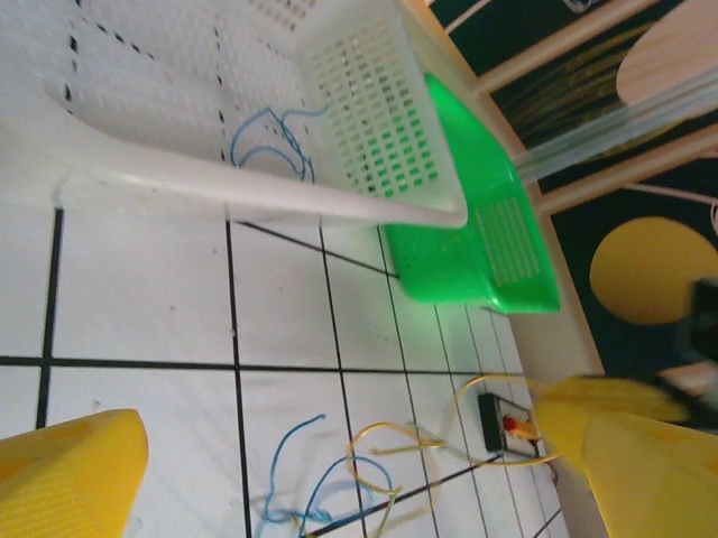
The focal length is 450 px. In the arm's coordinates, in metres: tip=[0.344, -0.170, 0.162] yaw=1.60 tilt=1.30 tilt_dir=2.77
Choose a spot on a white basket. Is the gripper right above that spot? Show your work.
White basket: pixel (160, 79)
Where the gripper would land: (37, 501)
Gap right in the image ~ -0.028 m (measured in the arm's xy plane; from this camera angle, the point appears right of the landing spot)
Gap up in the image ~ 0.239 m
Image right, in the arm's axes = (cos(yaw), sin(yaw)) = (cos(1.60), sin(1.60)) = (-0.029, 1.000)
Image up, in the arm's axes = (-sin(yaw), cos(yaw)) = (-1.000, -0.029)
Move = gap right * image right + gap up * image up = -0.028 * (-0.029, 1.000) + 0.239 * (-1.000, -0.029) = (-0.238, -0.035) m
New position = tip + move = (0.344, -0.170) + (-0.238, -0.035) = (0.106, -0.205) m
Distance to move = sqrt((-0.238)**2 + (-0.035)**2) = 0.241 m
Lined up (within 0.02 m)? 0.241 >= 0.02, so no
